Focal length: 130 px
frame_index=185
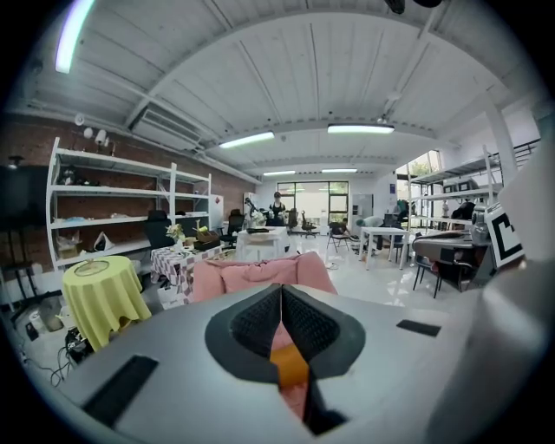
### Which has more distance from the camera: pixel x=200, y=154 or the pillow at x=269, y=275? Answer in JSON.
{"estimate": "pixel x=200, y=154"}

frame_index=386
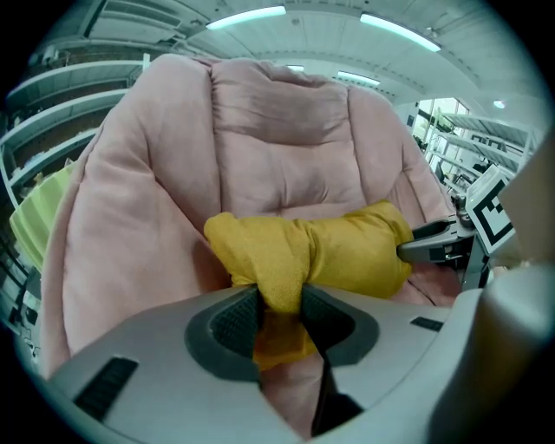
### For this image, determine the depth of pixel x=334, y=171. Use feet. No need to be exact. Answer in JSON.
{"estimate_ft": 1}

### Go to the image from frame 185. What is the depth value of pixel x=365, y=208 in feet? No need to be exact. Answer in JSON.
{"estimate_ft": 15}

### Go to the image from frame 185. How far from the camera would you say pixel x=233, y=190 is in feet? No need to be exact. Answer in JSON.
{"estimate_ft": 15}

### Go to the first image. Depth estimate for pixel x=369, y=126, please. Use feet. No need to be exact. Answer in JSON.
{"estimate_ft": 5}

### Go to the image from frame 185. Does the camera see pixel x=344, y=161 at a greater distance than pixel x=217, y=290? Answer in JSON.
{"estimate": true}

